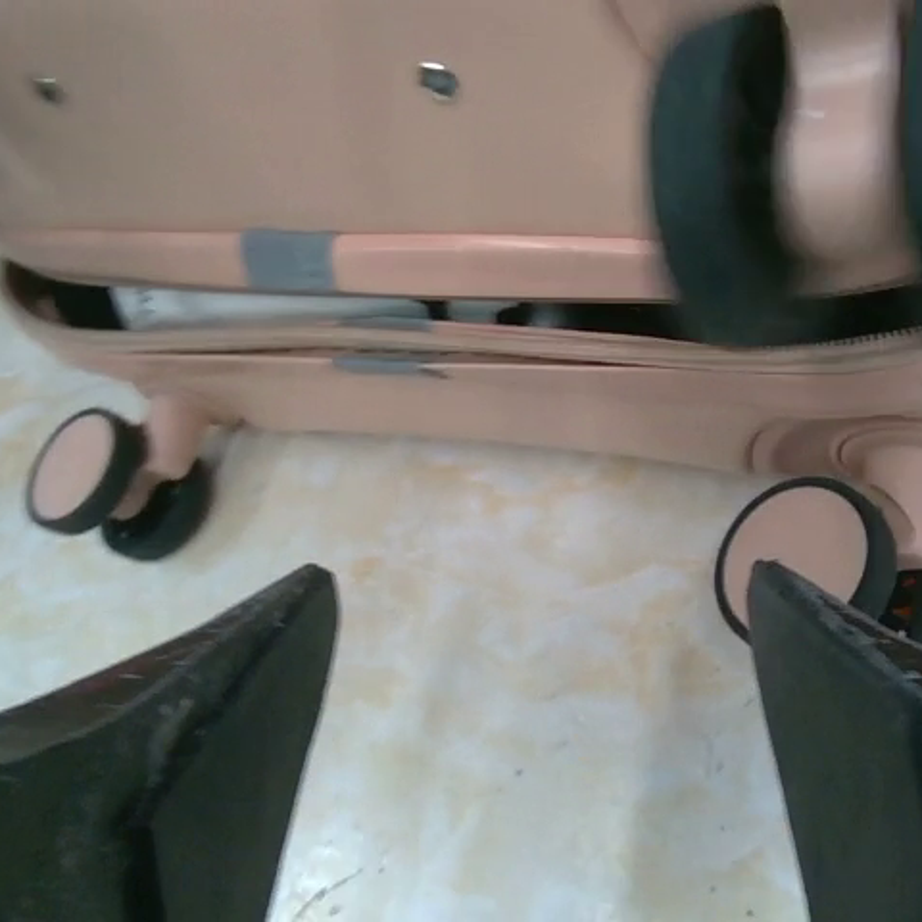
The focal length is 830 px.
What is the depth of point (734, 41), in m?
0.119
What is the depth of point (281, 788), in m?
0.123
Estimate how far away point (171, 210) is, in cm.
24.5
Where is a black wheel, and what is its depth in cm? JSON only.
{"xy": [146, 536], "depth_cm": 35.2}
